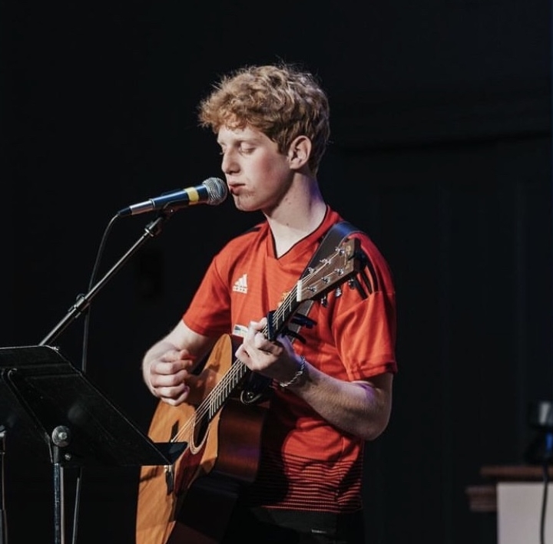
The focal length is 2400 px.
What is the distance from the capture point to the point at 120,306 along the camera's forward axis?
41.8ft

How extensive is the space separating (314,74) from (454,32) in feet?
2.50

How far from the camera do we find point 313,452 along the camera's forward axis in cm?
503

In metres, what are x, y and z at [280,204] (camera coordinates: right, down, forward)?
(0.01, -0.15, 5.30)

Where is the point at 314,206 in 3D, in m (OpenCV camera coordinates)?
(0.08, -0.14, 5.32)

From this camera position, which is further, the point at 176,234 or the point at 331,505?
the point at 176,234

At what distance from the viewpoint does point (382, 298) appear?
494cm

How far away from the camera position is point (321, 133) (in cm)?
542

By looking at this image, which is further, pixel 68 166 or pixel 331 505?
pixel 68 166

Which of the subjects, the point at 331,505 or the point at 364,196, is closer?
the point at 331,505

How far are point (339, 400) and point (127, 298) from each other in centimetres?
801

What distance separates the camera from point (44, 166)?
13008mm

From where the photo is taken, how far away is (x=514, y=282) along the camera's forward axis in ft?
37.7

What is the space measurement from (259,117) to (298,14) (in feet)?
23.3

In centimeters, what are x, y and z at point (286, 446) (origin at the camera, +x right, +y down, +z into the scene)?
(2, 37, 506)

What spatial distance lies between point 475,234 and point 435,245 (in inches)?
9.1

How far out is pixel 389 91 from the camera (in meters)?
11.8

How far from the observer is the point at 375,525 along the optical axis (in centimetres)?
1197

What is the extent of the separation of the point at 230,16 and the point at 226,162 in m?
7.37

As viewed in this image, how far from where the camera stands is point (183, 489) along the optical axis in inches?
205

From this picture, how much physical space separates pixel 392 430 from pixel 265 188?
269 inches
